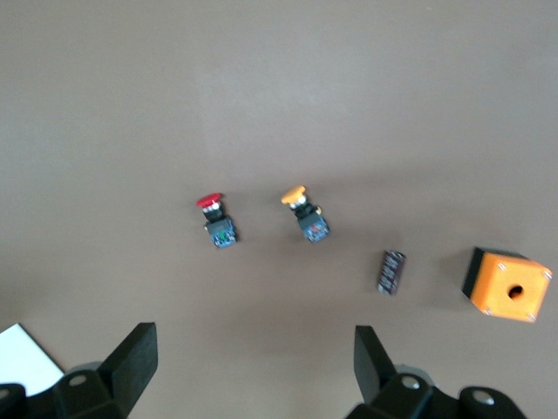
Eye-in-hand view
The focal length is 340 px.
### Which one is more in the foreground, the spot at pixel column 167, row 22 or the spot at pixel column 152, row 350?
spot at pixel column 152, row 350

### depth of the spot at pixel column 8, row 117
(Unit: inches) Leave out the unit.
20.1

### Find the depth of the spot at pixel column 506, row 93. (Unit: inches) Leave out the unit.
17.9

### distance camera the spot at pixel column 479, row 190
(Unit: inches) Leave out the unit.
19.1

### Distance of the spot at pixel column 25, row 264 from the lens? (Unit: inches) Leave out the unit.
22.3

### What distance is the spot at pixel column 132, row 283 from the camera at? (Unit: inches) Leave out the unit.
22.1

